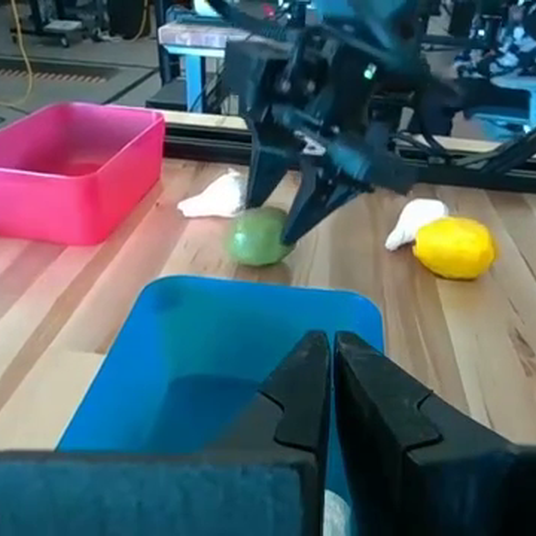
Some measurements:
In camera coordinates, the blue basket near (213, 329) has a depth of 0.280 m.
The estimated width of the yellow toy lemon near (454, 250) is 0.062 m.
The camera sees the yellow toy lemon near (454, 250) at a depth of 0.385 m.
